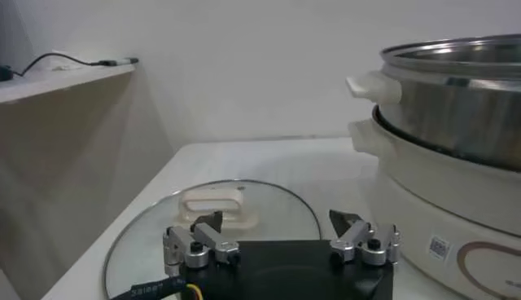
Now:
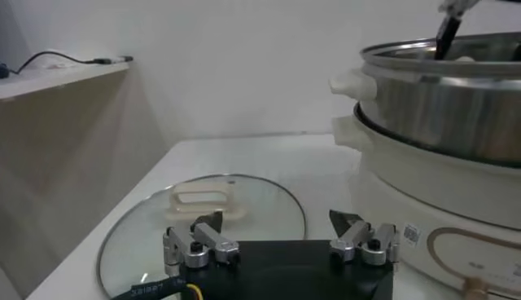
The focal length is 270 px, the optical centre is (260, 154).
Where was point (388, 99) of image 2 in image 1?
[415, 104]
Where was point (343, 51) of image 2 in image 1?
[354, 53]
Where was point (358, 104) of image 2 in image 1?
[377, 107]
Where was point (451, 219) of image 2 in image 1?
[485, 233]
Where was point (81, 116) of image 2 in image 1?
[86, 119]
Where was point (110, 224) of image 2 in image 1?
[116, 232]
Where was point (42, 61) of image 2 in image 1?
[47, 63]
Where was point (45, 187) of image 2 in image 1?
[49, 190]
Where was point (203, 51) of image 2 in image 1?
[211, 53]
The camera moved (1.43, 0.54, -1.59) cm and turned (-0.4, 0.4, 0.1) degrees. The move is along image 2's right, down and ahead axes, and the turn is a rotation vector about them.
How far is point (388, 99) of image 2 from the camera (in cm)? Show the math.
In image 1: (415, 104)
Lens distortion: small
Without the rotation = (415, 104) rotated by (0.4, -0.4, -0.1) degrees = (413, 102)
Parallax in x = 413 − 388 = 25 px
Pixels from centre = 413 − 260 = 153 px
Depth = (focal length × move right − pixels from centre × move ahead) ÷ parallax = (270 × 1.43 − 153 × (-1.59)) ÷ 25 = (386.1 − (-243.27)) ÷ 25 = 629.37 ÷ 25 = 25.2 cm
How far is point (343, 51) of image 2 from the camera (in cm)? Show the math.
In image 1: (354, 53)
Lens distortion: small
Without the rotation = (354, 53) rotated by (0.4, -0.4, -0.1) degrees = (352, 51)
Parallax in x = 352 − 343 = 9 px, too small to triangulate
Estimated depth ≈ 59.7 cm
